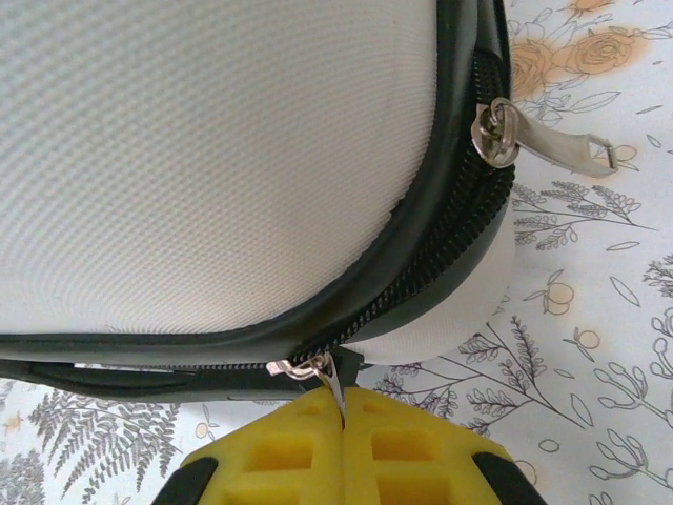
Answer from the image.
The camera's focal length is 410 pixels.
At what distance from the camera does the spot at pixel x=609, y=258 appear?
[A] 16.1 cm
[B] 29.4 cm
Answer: A
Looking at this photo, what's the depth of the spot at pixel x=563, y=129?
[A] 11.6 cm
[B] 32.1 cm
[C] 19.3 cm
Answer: C
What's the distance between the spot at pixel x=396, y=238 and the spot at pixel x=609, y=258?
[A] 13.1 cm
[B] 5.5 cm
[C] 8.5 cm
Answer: A
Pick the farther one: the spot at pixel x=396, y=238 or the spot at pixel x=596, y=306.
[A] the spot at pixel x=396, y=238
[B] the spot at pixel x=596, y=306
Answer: B
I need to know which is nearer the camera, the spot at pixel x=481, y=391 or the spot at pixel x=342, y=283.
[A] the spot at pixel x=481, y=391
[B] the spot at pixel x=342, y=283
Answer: B
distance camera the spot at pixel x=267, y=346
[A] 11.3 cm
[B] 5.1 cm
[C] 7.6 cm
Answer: C
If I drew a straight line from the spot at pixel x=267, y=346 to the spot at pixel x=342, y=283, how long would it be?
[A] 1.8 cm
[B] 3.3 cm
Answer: A
